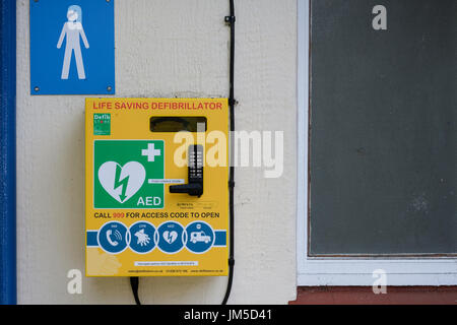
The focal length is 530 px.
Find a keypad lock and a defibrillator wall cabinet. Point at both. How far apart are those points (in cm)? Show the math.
Keypad lock: pixel (192, 173), depth: about 132.3 cm
Defibrillator wall cabinet: pixel (156, 186), depth: about 133.4 cm
Offset in the image plane: about 9.6 cm
Depth offset = 133.4 - 132.3 = 1.1 cm
Straight-line distance = sqrt(offset in the image plane^2 + depth offset^2) = sqrt(9.6^2 + 1.1^2) = 9.7 cm
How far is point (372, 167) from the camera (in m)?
1.52
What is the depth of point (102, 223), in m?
1.33
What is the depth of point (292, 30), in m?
1.46
